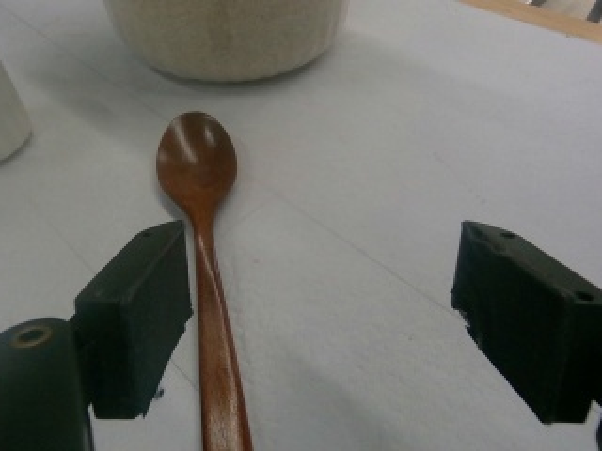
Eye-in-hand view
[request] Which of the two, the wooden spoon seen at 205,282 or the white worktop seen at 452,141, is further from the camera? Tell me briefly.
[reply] The white worktop, I'd say.
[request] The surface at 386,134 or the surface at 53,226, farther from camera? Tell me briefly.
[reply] The surface at 386,134 is further away.
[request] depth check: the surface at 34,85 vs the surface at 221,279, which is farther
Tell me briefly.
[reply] The surface at 34,85 lies farther out.
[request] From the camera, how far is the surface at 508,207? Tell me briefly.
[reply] The depth is 216 mm.
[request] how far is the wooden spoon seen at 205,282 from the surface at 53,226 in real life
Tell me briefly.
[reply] Just about 88 mm.
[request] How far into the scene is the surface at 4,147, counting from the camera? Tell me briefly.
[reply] It's roughly 217 mm from the lens.
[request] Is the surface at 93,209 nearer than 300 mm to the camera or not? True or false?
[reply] True
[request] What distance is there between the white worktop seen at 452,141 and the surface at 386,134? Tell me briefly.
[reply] 39 mm
